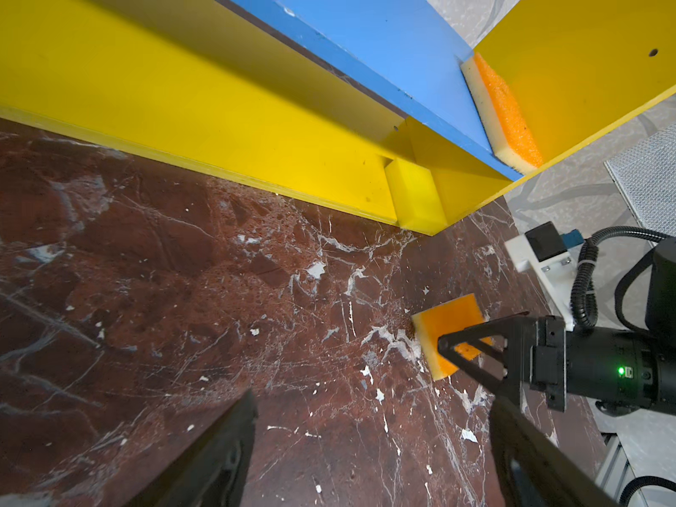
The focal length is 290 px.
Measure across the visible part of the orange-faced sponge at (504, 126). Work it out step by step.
Actual size ≈ 13.0 cm
Edges: (473, 56), (526, 174)
Size in the image = √((526 − 473)² + (174 − 56)²) = 129 px
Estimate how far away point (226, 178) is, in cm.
24.7
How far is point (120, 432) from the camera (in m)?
0.15
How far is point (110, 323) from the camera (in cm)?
16.7
